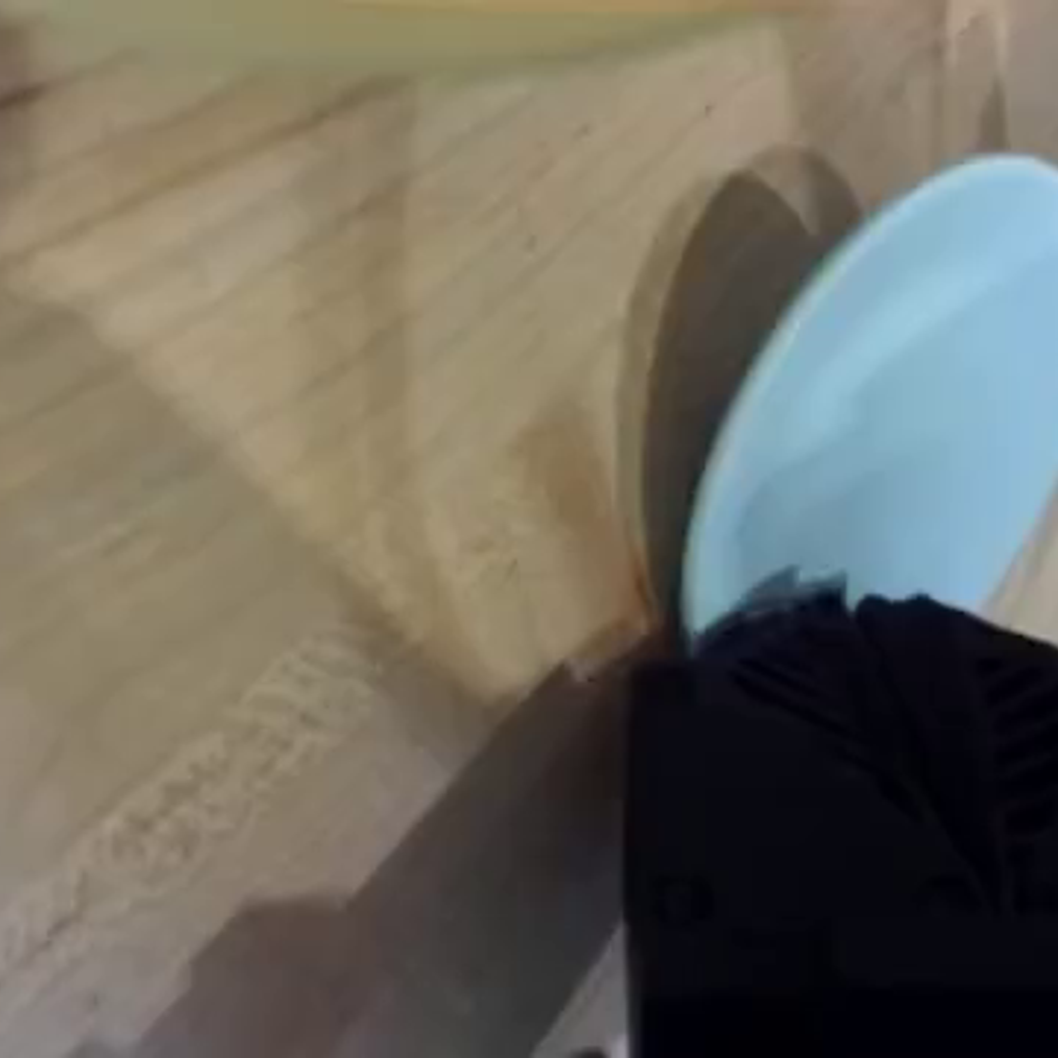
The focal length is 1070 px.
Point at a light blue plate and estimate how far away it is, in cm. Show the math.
Location: (909, 415)
Endpoints: (828, 579), (1037, 161)
Span in pixels = √((1037 − 828)² + (579 − 161)²) = 467 px
True span ≈ 7.8 cm
Depth = focal length × true span / span in pixels = 1070 × 7.8 / 467 = 17.9 cm
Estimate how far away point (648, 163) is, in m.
0.160
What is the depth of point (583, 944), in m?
0.170
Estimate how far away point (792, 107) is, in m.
0.196
